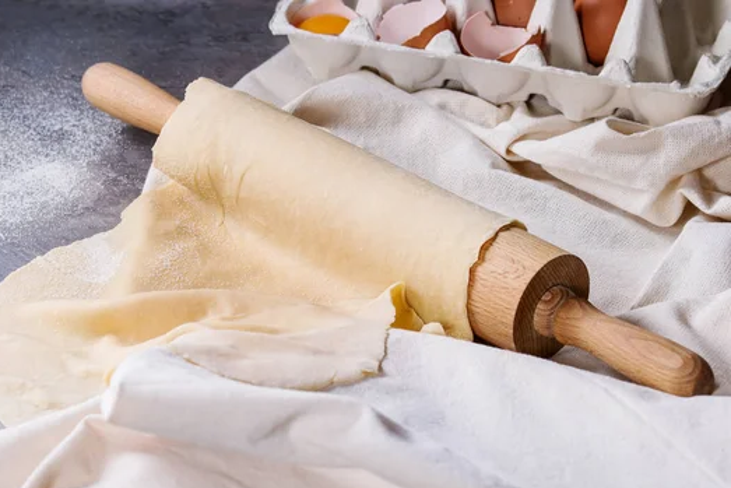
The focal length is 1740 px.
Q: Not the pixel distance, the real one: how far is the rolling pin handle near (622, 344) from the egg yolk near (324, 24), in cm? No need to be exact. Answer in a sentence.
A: Measured point to point, the rolling pin handle near (622, 344) and the egg yolk near (324, 24) are 37 cm apart.
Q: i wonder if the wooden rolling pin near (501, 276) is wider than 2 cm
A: Yes.
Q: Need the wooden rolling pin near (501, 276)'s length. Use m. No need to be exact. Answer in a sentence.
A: Based on the photo, the length of the wooden rolling pin near (501, 276) is estimated at 0.36 m.
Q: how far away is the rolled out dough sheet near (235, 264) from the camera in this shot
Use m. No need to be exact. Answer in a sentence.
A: The rolled out dough sheet near (235, 264) is at a depth of 0.99 m.
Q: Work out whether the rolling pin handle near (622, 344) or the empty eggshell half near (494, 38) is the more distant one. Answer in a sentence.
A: Of the two, the rolling pin handle near (622, 344) and the empty eggshell half near (494, 38), the farther is the empty eggshell half.
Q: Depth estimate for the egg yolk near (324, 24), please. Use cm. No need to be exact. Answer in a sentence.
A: The egg yolk near (324, 24) lies at roughly 114 cm from the camera.
